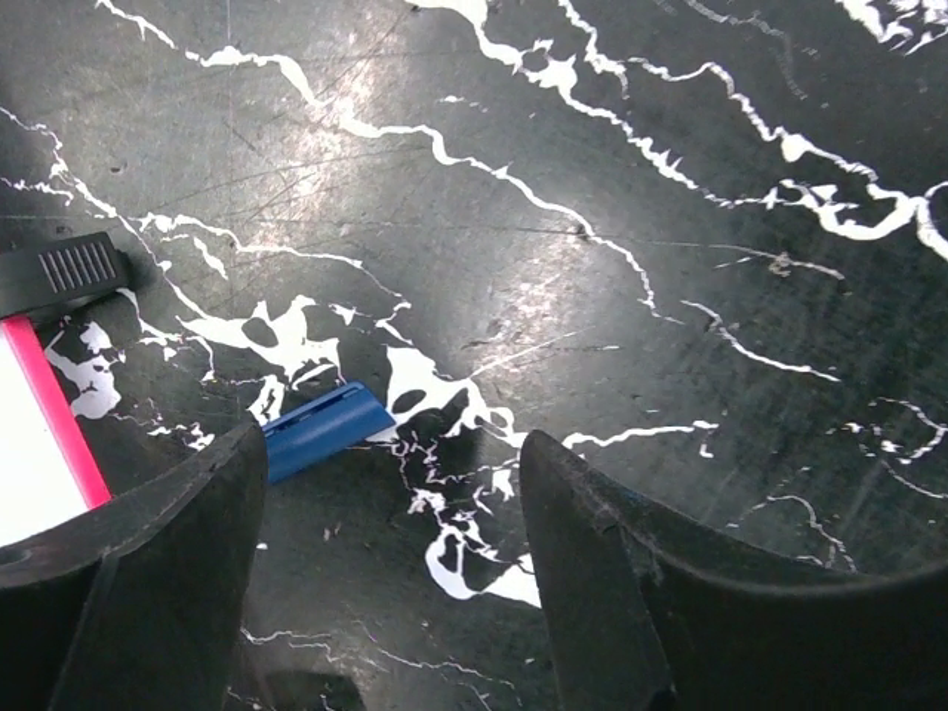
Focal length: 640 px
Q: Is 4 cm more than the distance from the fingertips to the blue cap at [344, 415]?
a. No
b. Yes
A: b. Yes
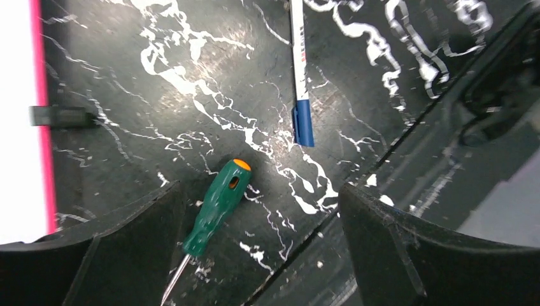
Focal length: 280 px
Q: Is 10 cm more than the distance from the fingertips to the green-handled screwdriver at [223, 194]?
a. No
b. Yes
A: b. Yes
